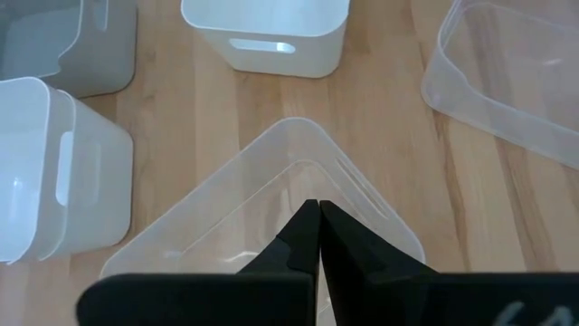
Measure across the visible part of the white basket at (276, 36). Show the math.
True span ≈ 11.8 cm
Edges: (205, 38), (343, 38)
Span in the image = 343 - 205 = 138 px
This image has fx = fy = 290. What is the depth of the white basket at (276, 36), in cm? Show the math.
Distance = focal length × true span / span in the image = 290 × 11.8 / 138 = 24.8 cm
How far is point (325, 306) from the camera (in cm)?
25.5
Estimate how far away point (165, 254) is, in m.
0.287
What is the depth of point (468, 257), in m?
0.245
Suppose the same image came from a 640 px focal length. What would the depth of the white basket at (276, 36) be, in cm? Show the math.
Distance = focal length × true span / span in the image = 640 × 11.8 / 138 = 54.7 cm
